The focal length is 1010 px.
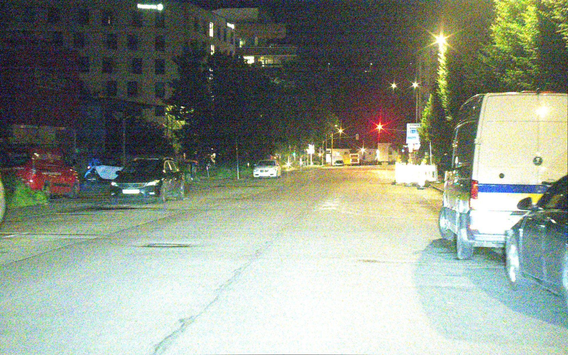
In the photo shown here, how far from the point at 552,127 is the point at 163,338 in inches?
306

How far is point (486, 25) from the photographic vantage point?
135ft

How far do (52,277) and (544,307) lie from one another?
605 centimetres

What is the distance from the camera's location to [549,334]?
916 centimetres

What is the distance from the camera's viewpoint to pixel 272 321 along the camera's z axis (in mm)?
9607

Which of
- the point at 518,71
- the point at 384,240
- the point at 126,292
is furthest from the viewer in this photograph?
the point at 518,71

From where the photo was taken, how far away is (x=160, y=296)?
11178 mm

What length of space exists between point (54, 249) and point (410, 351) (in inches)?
381

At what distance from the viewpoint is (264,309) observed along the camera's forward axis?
10.3 metres

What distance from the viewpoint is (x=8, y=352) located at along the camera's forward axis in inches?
312

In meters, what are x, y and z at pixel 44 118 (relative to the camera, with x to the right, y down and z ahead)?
(-11.56, -2.68, 49.35)

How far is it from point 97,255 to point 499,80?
2460cm

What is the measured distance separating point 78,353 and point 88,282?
453 cm

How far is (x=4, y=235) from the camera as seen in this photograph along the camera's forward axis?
60.6ft

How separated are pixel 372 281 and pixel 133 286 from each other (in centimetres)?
304

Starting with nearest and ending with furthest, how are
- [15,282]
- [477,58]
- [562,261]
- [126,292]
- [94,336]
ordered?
[94,336] → [562,261] → [126,292] → [15,282] → [477,58]

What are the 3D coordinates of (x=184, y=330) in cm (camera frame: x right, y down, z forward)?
(-87, 139, 906)

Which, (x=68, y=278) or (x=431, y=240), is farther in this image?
(x=431, y=240)

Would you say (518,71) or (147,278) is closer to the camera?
(147,278)

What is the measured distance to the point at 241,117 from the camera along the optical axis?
79.7 meters

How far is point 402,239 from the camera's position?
19349 mm

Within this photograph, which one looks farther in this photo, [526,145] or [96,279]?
[526,145]

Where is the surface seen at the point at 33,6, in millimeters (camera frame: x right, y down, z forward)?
(-5466, -3663, 22281)
